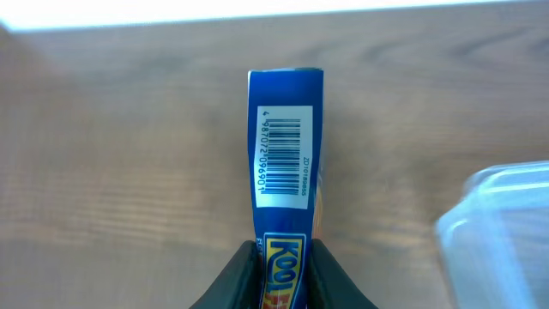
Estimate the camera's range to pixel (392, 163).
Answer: 0.307 metres
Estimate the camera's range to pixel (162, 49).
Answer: 0.437 metres
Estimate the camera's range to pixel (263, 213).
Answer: 0.085 metres
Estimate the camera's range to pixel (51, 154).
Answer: 0.364 metres
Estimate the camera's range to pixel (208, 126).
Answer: 0.357 metres
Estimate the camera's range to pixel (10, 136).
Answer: 0.386 metres
